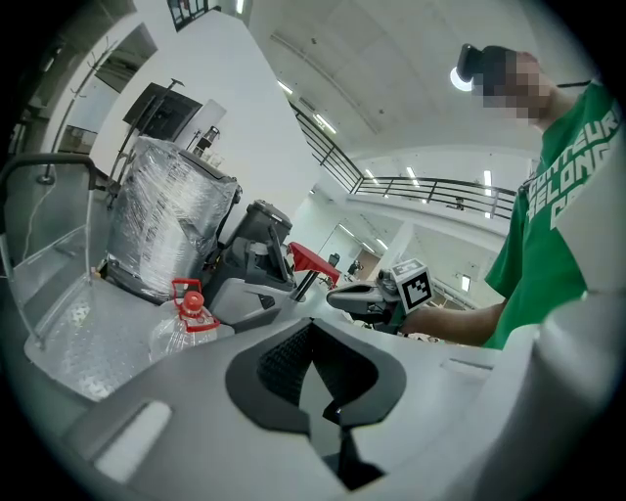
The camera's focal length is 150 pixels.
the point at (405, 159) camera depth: 539.5 cm
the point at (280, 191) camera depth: 234.4 cm
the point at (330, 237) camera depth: 673.5 cm
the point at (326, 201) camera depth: 575.7 cm
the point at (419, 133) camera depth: 331.9 cm
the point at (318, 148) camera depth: 407.9 cm
